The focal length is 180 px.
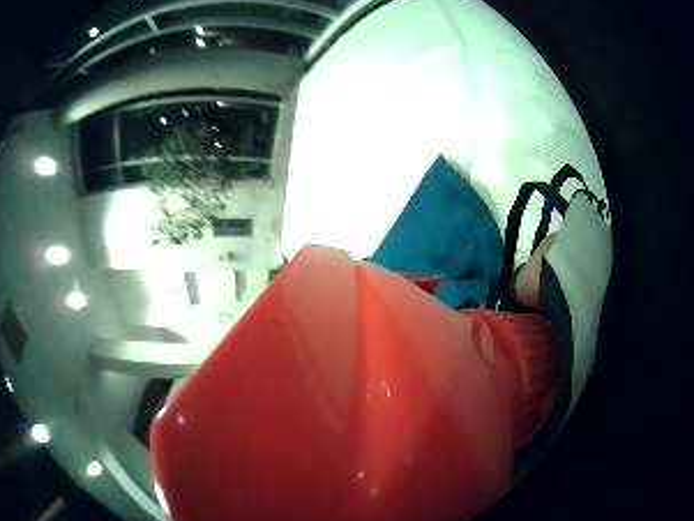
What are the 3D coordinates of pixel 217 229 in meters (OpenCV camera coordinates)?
(-2.124, -0.527, 2.446)

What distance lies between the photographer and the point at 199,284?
266.5 centimetres

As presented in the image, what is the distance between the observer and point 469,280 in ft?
0.62

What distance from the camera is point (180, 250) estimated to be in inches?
87.52

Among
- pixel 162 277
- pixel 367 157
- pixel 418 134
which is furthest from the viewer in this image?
pixel 162 277

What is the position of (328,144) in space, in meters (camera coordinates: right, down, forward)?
(-0.041, -0.346, 0.469)

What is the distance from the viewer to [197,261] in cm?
246.2

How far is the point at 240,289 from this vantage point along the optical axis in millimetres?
3147

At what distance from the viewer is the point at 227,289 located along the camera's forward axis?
299.7cm

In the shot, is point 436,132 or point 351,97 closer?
point 436,132

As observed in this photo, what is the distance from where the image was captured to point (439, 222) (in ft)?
0.64

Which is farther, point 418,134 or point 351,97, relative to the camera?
point 351,97

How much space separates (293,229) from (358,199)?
1.454 ft

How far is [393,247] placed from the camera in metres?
0.24

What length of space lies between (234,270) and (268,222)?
116.7cm

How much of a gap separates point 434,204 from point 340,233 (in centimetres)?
27.7

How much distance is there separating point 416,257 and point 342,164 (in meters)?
0.33

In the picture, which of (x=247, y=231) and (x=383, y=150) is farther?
(x=247, y=231)

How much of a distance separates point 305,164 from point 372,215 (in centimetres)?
43.4

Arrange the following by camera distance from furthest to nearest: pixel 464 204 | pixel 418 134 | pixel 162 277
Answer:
pixel 162 277, pixel 418 134, pixel 464 204

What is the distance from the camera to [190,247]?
2.30 metres

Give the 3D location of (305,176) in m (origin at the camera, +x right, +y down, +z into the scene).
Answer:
(-0.146, -0.319, 0.619)

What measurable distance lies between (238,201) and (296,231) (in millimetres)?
2457
